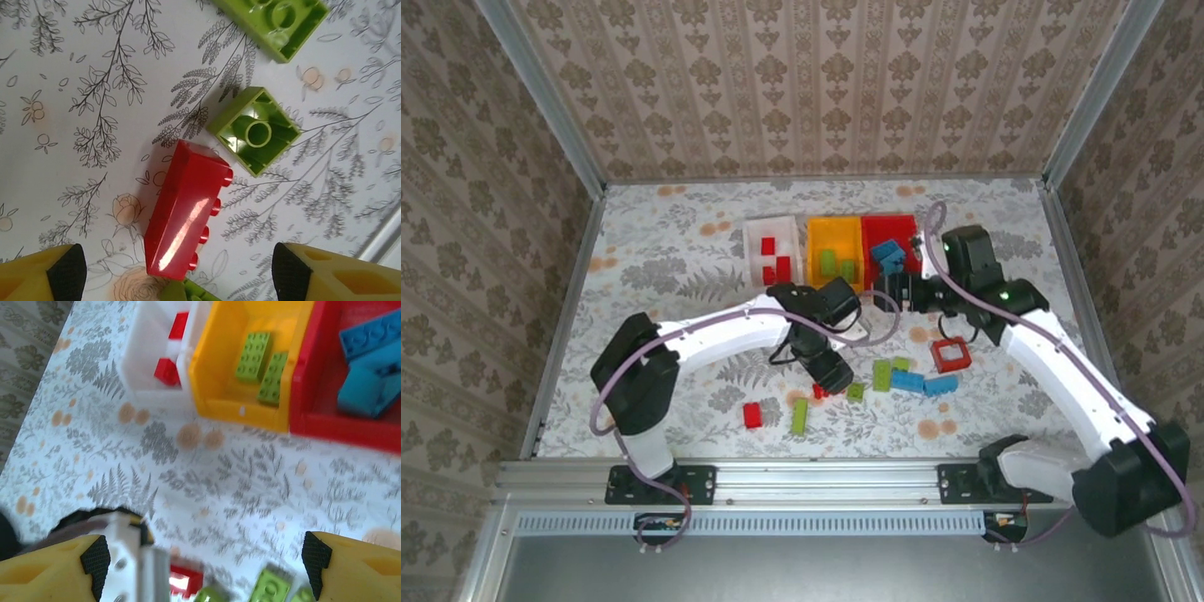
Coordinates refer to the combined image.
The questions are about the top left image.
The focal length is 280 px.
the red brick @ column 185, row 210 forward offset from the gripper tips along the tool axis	4cm
